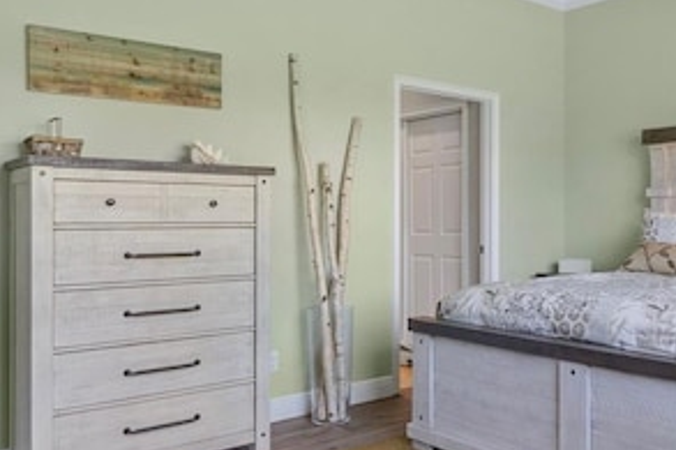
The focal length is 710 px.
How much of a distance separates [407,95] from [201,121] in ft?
8.00

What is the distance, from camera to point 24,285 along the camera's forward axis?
3041 millimetres

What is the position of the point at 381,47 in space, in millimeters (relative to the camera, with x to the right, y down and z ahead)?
(290, -1097, 4420)

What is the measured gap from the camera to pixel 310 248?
4068 mm

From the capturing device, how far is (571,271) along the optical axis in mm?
4769

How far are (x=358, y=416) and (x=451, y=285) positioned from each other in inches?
71.4

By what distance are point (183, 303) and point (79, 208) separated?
569 millimetres

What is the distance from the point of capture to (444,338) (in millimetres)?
3164

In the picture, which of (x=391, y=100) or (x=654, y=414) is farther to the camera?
(x=391, y=100)

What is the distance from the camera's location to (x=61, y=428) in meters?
2.99

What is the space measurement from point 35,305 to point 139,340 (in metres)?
0.42

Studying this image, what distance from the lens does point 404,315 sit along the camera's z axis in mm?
5927

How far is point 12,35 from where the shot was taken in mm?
3338

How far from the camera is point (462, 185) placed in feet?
17.6

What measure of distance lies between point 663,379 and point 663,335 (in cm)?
15

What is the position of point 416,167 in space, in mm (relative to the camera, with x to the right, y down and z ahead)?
(677, -481, 5924)

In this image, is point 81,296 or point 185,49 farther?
point 185,49

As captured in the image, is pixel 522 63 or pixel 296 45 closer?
pixel 296 45

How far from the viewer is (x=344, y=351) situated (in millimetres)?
3990

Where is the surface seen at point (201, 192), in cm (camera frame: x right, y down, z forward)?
(-57, -14, 326)

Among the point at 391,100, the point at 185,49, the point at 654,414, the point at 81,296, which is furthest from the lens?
the point at 391,100

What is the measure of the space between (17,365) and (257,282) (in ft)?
3.27

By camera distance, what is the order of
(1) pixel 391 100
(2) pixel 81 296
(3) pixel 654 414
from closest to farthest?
(3) pixel 654 414
(2) pixel 81 296
(1) pixel 391 100
